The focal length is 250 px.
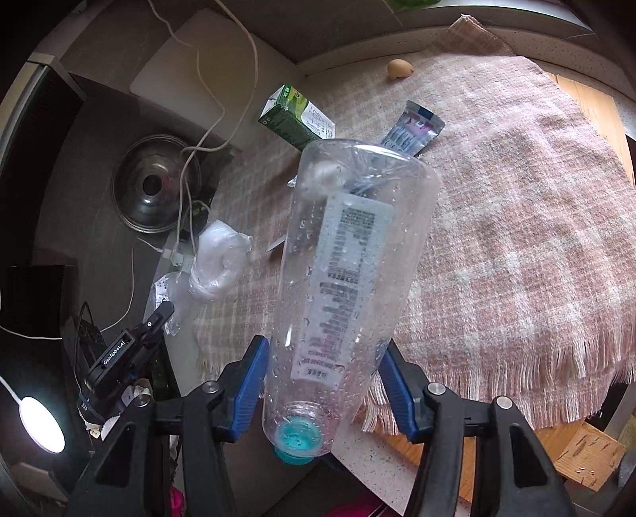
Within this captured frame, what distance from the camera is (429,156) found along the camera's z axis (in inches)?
7.82

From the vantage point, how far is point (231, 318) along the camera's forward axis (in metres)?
0.36

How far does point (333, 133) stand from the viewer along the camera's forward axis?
31.2 centimetres

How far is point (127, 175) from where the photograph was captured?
504mm

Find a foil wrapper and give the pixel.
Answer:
(413, 129)

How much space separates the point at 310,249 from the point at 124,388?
0.27 meters

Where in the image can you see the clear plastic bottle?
(349, 286)

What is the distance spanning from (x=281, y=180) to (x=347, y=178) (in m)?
0.33

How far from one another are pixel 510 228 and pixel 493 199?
2.9 centimetres

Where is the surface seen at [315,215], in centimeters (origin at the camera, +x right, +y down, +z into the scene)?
(-0.2, -2.0, 7.9)

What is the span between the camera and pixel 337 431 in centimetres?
10.0

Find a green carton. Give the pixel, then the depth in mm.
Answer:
(294,115), 253 mm

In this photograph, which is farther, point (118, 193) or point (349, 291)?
point (118, 193)

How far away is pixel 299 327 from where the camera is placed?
0.09 m

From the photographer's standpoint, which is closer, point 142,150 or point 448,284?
point 448,284

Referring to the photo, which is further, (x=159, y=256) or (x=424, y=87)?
(x=159, y=256)

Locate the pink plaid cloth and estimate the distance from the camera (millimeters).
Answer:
(516, 222), 134 millimeters

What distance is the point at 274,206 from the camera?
1.197ft

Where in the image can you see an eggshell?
(399, 68)

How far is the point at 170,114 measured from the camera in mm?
364

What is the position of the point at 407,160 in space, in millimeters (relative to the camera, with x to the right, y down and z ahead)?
(29, -38, 71)

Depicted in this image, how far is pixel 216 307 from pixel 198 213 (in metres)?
0.33
